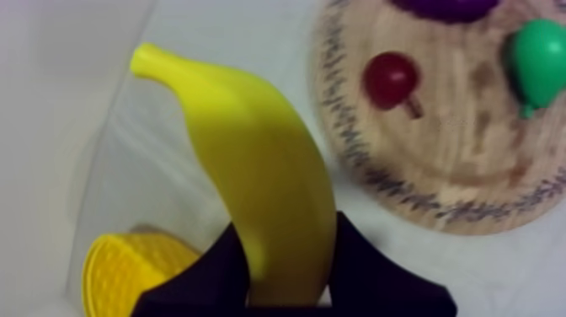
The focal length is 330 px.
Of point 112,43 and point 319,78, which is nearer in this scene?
point 319,78

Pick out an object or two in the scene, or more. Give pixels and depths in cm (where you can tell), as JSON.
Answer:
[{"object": "long yellow toy banana", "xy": [252, 160]}, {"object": "yellow woven basket", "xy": [126, 268], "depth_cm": 40.5}]

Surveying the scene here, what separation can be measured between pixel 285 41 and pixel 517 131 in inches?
10.61

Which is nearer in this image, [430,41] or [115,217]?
[430,41]

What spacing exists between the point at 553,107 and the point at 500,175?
0.098 meters

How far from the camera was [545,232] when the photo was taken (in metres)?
0.264

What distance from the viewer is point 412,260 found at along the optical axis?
32.1cm

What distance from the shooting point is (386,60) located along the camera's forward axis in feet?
0.878

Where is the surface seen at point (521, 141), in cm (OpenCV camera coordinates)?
(24.5, -2.0, 26.8)

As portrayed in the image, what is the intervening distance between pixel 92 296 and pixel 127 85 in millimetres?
298

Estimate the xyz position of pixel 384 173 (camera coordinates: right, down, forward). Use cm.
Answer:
(10.1, 1.3, 31.3)

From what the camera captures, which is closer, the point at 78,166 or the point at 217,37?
the point at 217,37

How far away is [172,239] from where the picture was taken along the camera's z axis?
0.395 m

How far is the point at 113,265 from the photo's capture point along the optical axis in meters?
0.379

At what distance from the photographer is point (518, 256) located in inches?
10.90

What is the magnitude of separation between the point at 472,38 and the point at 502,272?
0.835ft

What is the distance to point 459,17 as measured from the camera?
0.268 m

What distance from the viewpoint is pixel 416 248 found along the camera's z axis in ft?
1.044
